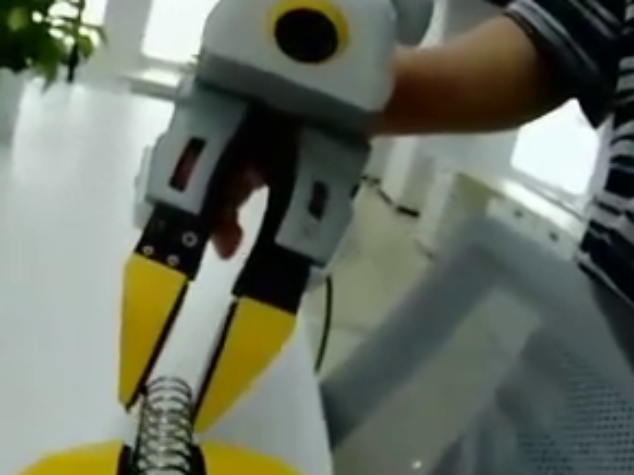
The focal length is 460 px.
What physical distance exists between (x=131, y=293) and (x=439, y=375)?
0.226 metres

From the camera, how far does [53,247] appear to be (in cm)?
37.2

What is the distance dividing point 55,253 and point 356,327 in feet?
6.472

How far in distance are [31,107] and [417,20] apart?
1.113 m

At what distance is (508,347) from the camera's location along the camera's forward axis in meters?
0.272

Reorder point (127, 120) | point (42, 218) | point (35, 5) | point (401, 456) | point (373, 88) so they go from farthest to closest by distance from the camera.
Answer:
point (127, 120)
point (35, 5)
point (42, 218)
point (401, 456)
point (373, 88)

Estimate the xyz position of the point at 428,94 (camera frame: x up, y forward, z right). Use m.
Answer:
(0.094, 0.302, 0.081)

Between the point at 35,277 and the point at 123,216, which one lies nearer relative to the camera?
the point at 35,277

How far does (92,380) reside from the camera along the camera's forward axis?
0.243 m

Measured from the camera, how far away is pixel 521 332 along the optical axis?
0.886ft

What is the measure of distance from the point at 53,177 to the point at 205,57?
486 millimetres

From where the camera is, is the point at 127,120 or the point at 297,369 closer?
the point at 297,369

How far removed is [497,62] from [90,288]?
0.366 meters

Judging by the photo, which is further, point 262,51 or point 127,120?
point 127,120

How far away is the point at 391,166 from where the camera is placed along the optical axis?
17.168 ft

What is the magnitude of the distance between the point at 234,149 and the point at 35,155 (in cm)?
59.9

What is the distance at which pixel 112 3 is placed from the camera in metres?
4.076

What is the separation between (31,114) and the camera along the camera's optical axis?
0.901 metres

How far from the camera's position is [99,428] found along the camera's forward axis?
211 mm

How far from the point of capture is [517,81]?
0.327 m

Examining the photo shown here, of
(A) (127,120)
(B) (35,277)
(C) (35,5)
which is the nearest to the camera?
(B) (35,277)

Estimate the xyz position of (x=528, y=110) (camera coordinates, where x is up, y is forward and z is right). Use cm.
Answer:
(9.9, 34.7, 18.3)

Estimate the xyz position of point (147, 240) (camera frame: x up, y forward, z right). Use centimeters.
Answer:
(-0.1, 14.4, -5.6)
